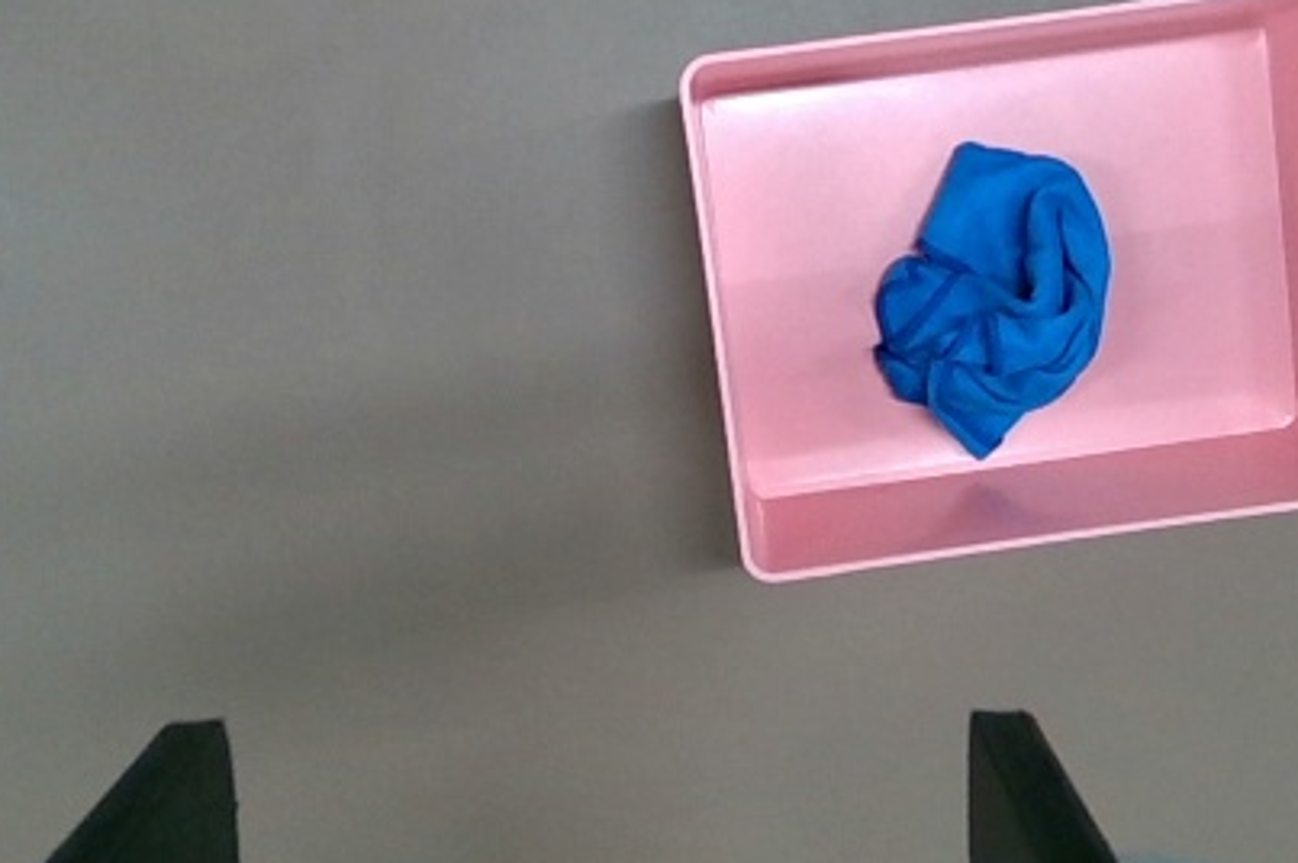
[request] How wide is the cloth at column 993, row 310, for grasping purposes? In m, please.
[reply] Approximately 0.101m.
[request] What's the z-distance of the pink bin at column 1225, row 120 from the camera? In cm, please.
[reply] Somewhere near 65.3cm.
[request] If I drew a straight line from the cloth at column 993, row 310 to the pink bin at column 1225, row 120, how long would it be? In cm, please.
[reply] Estimated: 16.8cm.
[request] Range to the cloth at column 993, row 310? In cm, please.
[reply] Depth: 61.8cm.
